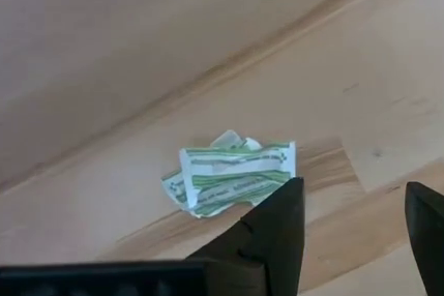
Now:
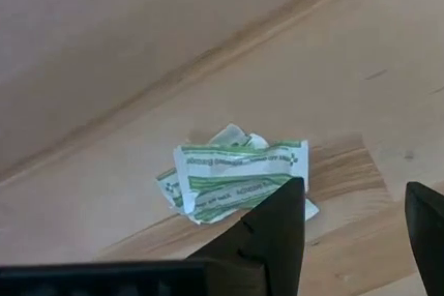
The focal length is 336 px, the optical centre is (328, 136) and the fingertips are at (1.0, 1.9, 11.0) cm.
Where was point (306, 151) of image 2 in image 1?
[293, 150]
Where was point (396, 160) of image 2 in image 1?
[367, 158]
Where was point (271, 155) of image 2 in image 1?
[264, 155]
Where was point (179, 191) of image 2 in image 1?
[183, 189]
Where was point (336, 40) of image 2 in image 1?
[318, 61]
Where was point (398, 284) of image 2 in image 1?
[373, 264]
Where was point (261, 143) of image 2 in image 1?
[255, 145]
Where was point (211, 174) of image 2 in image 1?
[212, 172]
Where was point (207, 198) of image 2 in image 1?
[207, 194]
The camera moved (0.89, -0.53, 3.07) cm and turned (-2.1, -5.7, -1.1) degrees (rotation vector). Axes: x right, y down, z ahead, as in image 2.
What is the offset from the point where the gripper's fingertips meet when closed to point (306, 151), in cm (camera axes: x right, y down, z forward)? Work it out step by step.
Match in image 1: (293, 150)
Lens distortion: small
Without the rotation = (293, 150) rotated by (2.1, 5.7, 1.1) degrees = (326, 137)
Disparity in x = 326 - 306 = 20 px
Pixels from centre = 326 - 328 = -2 px
Depth = (focal length × move right - pixels from centre × move ahead) / disparity = (336 × 0.89 - (-2) × 3.07) / 20 = (299.04 - (-6.14)) / 20 = 305.18 / 20 = 15.3 cm
Right of the camera = (x - centre x) × depth / focal length = (306 - 328) × 15.3 / 336 = -1.0 cm
Down from the camera = (y - centre y) × depth / focal length = (151 - 136) × 15.3 / 336 = 0.7 cm
Offset = (right, down, depth) - fingertips = (-1.0, 0.7, 15.3) - (1.0, 1.9, 11.0) = (-2.0, -1.2, 4.3) cm
Between the fingers? no
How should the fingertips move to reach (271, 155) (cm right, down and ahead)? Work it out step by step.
Match in image 1: (264, 155)
Lens distortion: small
Without the rotation = (264, 155) rotated by (2.1, 5.7, 1.1) degrees = (298, 142)
Disparity in x = 298 - 271 = 27 px
Pixels from centre = 298 - 328 = -30 px
Depth = (focal length × move right - pixels from centre × move ahead) / disparity = (336 × 0.89 - (-30) × 3.07) / 27 = (299.04 - (-92.1)) / 27 = 391.14 / 27 = 14.5 cm
Right of the camera = (x - centre x) × depth / focal length = (271 - 328) × 14.5 / 336 = -2.5 cm
Down from the camera = (y - centre y) × depth / focal length = (155 - 136) × 14.5 / 336 = 0.8 cm
Offset = (right, down, depth) - fingertips = (-2.5, 0.8, 14.5) - (1.0, 1.9, 11.0) = (-3.5, -1.1, 3.5) cm
Between the fingers? no
